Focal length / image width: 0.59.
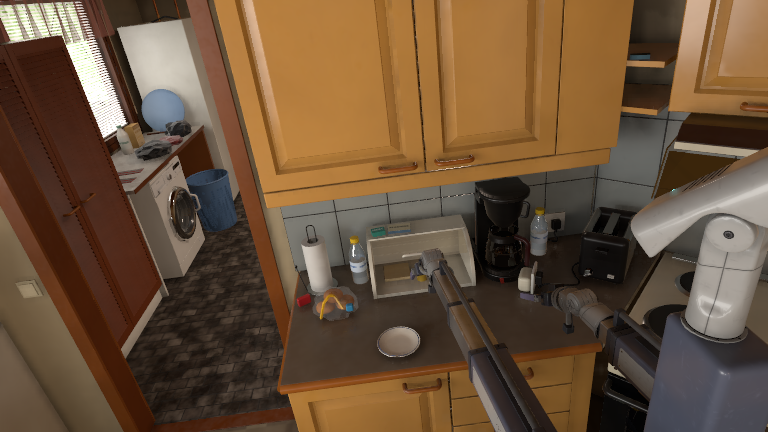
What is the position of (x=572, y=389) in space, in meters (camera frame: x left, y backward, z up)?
(-0.602, -1.469, -0.554)

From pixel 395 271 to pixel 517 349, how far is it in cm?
56.0

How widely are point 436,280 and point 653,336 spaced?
546 millimetres

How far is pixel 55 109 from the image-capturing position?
247.4 centimetres

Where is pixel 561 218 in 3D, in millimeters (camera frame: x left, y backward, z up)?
(-713, -1849, -10)

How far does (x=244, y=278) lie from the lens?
11.600 ft

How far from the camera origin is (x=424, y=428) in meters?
1.502

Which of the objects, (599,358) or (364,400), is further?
(599,358)

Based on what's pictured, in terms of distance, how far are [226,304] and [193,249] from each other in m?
0.869

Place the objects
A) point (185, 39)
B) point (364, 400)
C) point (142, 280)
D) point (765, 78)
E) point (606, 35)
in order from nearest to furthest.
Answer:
point (765, 78) < point (606, 35) < point (364, 400) < point (142, 280) < point (185, 39)

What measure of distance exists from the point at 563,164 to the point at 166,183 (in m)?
3.071

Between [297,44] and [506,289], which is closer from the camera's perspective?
[297,44]

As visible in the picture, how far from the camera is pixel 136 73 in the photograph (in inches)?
167.62

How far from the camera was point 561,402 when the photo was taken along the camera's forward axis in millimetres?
1482

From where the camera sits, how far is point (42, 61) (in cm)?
242.7

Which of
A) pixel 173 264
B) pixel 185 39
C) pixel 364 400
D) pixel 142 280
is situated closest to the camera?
pixel 364 400

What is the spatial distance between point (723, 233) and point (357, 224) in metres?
1.397

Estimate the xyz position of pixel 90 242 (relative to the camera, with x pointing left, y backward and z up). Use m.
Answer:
(1.665, -2.610, -0.150)

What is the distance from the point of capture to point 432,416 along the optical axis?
148.6 centimetres

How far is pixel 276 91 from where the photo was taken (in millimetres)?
1261

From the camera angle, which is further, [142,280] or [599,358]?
[142,280]

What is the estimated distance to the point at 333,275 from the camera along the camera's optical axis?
72.28 inches

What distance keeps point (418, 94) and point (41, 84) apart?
7.248ft
